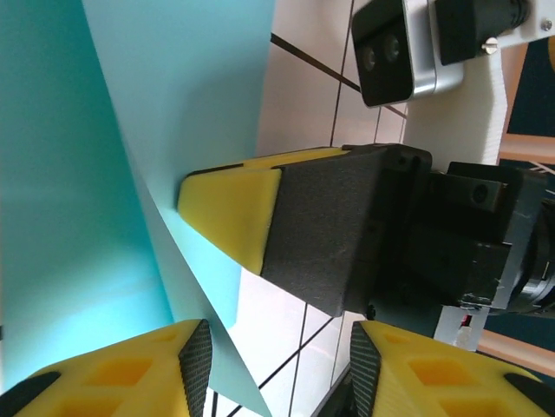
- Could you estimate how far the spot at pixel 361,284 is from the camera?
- It's about 123 mm away.
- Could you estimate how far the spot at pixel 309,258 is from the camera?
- It's about 113 mm away.
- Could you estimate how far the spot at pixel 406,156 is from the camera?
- It's about 118 mm away.
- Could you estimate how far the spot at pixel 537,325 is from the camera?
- It's about 572 mm away.
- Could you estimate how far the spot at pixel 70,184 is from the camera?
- It's about 93 mm away.
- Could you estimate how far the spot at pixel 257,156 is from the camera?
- It's about 165 mm away.
